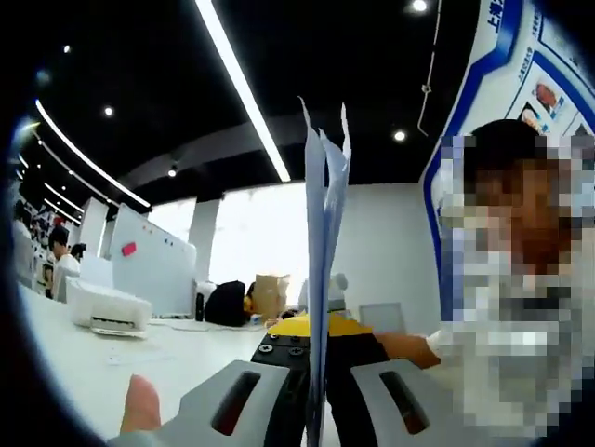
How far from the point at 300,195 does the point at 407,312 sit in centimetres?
232.9

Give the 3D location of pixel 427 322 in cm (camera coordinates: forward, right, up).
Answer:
(196.6, 142.9, -124.3)

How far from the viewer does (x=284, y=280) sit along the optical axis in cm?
183.9

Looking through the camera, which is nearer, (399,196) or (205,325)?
(205,325)

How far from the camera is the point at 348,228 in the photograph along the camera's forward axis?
8.839 ft

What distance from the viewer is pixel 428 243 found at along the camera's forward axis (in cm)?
240.6

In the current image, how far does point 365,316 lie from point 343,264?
0.840 meters

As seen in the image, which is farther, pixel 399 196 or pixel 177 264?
pixel 399 196

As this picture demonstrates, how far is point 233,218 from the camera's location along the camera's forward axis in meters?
3.151

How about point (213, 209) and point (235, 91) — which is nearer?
point (235, 91)

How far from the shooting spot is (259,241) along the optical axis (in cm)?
290.0

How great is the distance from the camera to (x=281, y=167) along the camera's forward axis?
250.1 cm

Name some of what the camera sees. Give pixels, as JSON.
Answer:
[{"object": "white printer", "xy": [108, 306]}, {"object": "white table", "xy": [83, 363]}]

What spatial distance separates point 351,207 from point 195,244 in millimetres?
2743

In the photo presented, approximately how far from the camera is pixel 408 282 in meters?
2.247

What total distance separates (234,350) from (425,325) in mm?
2306

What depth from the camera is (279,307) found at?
168.7 centimetres

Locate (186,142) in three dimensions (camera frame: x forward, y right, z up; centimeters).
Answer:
(222.0, -186.1, 118.1)
